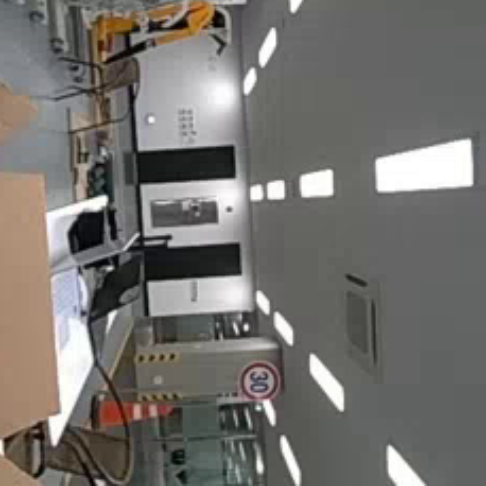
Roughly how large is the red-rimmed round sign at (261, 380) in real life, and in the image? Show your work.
Actual size ≈ 46.6 cm
Endpoints: (240, 380), (281, 380)
Apparent size = 281 - 240 = 41 px
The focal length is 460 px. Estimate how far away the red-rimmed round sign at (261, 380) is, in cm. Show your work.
Distance = focal length × actual size / apparent size = 460 × 46.6 / 41 = 522.8 cm
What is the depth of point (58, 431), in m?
1.24
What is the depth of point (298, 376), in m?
6.90
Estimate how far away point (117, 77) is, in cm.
437.6
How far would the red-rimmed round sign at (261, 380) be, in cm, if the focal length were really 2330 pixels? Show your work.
Distance = focal length × actual size / apparent size = 2330 × 46.6 / 41 = 2648.2 cm
